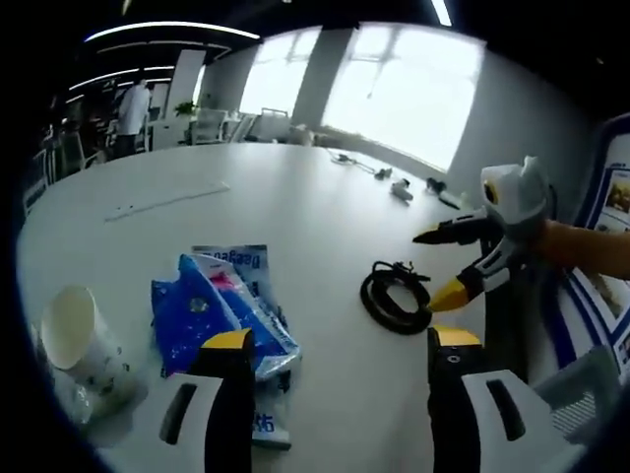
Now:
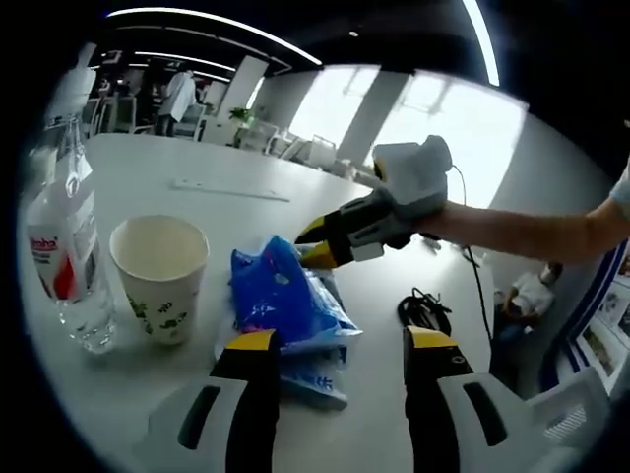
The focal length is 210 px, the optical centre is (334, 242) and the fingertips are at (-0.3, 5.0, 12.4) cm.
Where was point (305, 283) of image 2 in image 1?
[220, 304]
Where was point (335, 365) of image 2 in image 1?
[273, 398]
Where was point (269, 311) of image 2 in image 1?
[186, 351]
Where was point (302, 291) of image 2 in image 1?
[220, 315]
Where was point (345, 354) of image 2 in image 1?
[287, 379]
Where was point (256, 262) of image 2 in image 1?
[172, 290]
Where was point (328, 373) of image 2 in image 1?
[266, 409]
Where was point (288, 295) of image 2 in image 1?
[208, 323]
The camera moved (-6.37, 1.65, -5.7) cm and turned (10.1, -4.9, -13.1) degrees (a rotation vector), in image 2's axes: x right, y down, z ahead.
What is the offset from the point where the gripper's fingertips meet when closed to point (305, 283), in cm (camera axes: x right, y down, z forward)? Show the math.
In image 1: (220, 304)
Lens distortion: too large to triangulate
Depth ≈ 20.7 cm
Right of the camera = (x - centre x) × depth / focal length = (305 - 334) × 20.7 / 210 = -2.9 cm
Down from the camera = (y - centre y) × depth / focal length = (283 - 242) × 20.7 / 210 = 4.0 cm
From the fingertips = (right, down, depth) - fingertips = (-2.9, 4.0, 20.7) - (-0.3, 5.0, 12.4) = (-2.6, -1.0, 8.3) cm
Is that point where the fingertips would close? no
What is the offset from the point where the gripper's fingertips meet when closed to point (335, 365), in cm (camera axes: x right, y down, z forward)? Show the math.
In image 1: (273, 398)
Lens distortion: too large to triangulate
Depth ≈ 16.4 cm
Right of the camera ≈ 0.1 cm
Down from the camera ≈ 10.9 cm
From the fingertips = (right, down, depth) - fingertips = (0.1, 10.9, 16.4) - (-0.3, 5.0, 12.4) = (0.4, 5.9, 4.0) cm
Is that point where the fingertips would close? no
